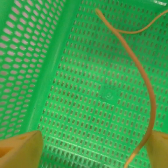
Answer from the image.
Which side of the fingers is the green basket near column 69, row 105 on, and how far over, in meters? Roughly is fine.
0.04 meters to the left, more or less.
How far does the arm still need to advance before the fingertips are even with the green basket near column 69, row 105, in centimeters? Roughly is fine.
10 centimeters ahead.
